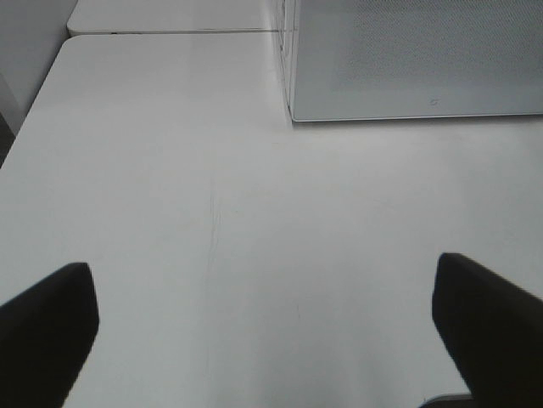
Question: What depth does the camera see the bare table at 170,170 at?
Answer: Depth: 51.1 cm.

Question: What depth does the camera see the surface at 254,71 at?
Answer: Depth: 66.3 cm.

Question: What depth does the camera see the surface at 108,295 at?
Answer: Depth: 39.5 cm.

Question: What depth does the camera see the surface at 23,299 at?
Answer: Depth: 9.5 cm.

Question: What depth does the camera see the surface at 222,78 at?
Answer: Depth: 65.1 cm.

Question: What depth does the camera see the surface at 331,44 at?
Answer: Depth: 47.1 cm.

